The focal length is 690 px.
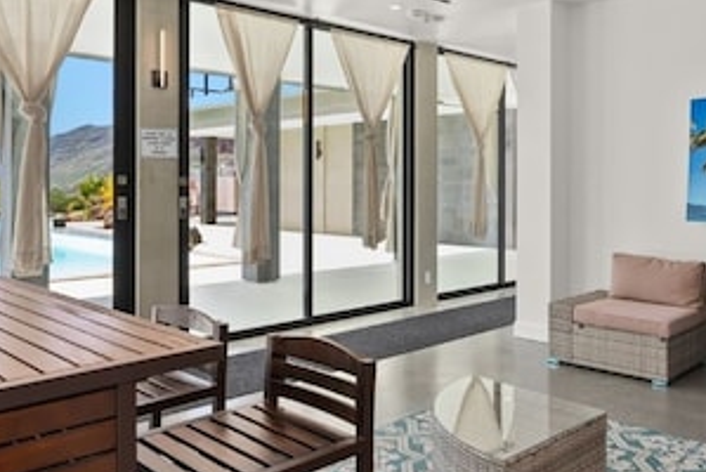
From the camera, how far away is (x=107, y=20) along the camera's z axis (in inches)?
200

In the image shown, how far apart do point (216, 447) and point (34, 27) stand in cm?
370

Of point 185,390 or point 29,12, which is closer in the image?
point 185,390

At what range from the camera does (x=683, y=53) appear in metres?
4.92

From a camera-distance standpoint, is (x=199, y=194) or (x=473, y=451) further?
(x=199, y=194)

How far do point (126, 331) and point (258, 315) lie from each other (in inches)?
164

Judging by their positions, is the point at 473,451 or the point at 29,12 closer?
the point at 473,451

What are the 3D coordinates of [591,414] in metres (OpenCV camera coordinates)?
(0.97, 0.71, 2.80)

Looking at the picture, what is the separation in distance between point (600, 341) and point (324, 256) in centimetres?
273

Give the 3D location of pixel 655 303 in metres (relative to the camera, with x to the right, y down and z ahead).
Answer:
(2.16, 0.47, 4.85)

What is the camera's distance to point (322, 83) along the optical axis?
634 cm

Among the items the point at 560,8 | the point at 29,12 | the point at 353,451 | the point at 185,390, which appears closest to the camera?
the point at 353,451

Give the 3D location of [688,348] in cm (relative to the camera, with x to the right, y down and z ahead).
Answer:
(228, 75, 461)

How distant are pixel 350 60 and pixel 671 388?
3.88m

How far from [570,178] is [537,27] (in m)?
1.28

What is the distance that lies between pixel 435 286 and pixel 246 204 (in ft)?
7.55

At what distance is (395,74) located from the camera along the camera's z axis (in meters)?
6.66

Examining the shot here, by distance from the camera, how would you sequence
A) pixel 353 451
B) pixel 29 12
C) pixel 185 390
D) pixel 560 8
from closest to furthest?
pixel 353 451 < pixel 185 390 < pixel 29 12 < pixel 560 8

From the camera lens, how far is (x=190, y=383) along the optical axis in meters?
2.43

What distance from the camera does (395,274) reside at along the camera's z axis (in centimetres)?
707

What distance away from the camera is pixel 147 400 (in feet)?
7.48

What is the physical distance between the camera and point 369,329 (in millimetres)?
6193

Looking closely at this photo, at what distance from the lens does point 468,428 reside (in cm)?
273
